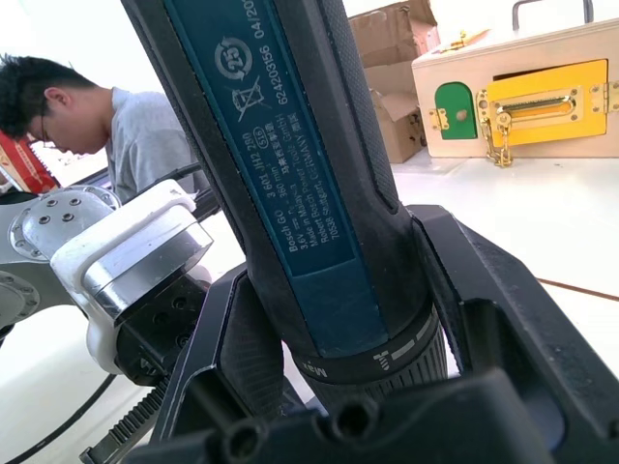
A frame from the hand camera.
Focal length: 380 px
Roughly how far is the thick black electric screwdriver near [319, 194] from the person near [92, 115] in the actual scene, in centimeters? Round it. 97
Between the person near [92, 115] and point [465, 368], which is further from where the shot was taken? person near [92, 115]
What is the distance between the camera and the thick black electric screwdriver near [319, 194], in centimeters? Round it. 6
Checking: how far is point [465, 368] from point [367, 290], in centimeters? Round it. 2
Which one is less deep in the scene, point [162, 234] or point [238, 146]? point [238, 146]
